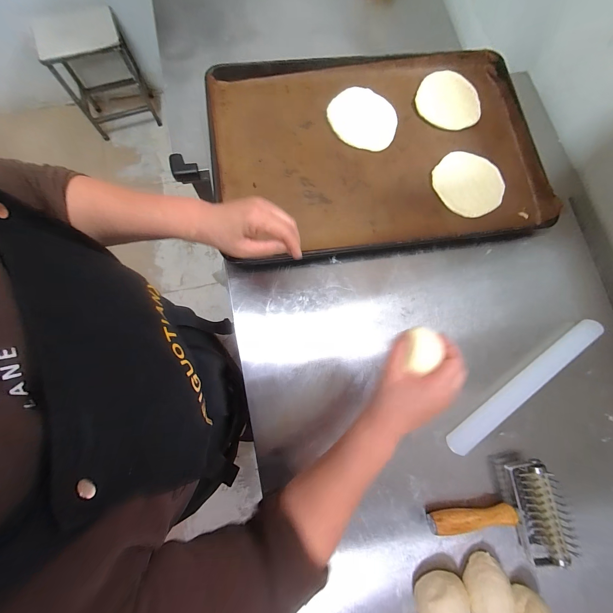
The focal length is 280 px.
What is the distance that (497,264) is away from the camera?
514mm

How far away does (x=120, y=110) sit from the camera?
1524 mm

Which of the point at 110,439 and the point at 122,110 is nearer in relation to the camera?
the point at 110,439

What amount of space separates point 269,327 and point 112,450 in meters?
0.293

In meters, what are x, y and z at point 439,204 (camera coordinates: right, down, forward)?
(0.245, -0.187, 0.523)

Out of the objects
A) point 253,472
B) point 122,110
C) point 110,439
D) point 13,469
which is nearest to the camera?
point 13,469

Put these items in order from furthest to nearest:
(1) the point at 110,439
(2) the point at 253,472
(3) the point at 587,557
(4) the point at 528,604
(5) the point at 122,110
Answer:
1. (5) the point at 122,110
2. (2) the point at 253,472
3. (3) the point at 587,557
4. (4) the point at 528,604
5. (1) the point at 110,439

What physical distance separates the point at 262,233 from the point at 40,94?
1.961 metres

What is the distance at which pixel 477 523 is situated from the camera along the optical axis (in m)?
0.389

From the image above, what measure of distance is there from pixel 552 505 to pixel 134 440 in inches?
20.64

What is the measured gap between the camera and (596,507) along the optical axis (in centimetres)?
42.6

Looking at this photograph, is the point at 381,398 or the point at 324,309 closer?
the point at 381,398

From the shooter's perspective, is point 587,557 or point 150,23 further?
point 150,23

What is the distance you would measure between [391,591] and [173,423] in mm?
449

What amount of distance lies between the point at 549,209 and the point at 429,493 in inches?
20.96

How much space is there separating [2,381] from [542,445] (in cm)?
64.6

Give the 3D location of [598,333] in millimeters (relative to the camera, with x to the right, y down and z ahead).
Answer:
(478, 45, 466)

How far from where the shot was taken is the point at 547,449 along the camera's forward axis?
1.468 ft

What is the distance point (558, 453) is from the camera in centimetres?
44.6

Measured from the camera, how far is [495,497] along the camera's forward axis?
1.434 ft

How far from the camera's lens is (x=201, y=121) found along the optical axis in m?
1.651

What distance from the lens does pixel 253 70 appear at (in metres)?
0.553

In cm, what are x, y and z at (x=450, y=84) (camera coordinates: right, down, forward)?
(29.5, -45.4, 58.2)
